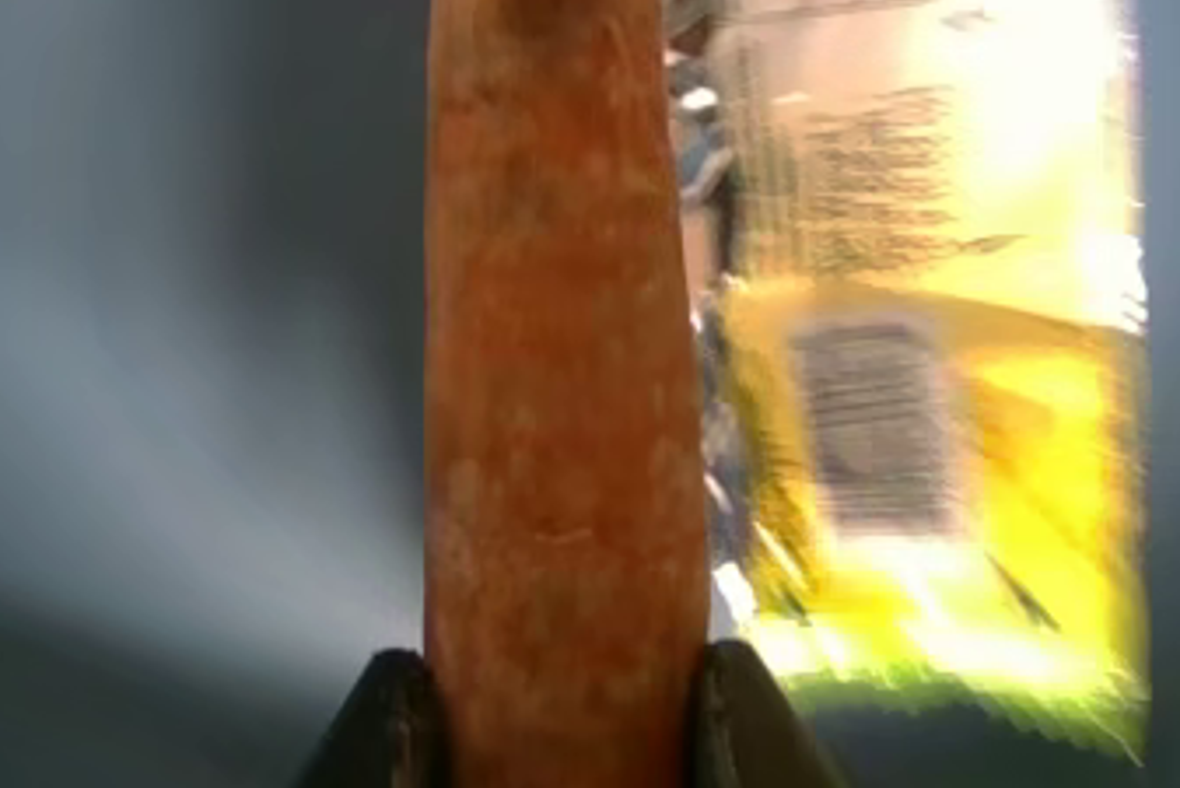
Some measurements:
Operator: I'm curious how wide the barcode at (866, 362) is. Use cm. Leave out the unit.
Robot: 1.6
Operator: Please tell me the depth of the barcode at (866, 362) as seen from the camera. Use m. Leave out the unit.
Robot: 0.131
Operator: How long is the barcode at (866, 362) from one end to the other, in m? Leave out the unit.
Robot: 0.025
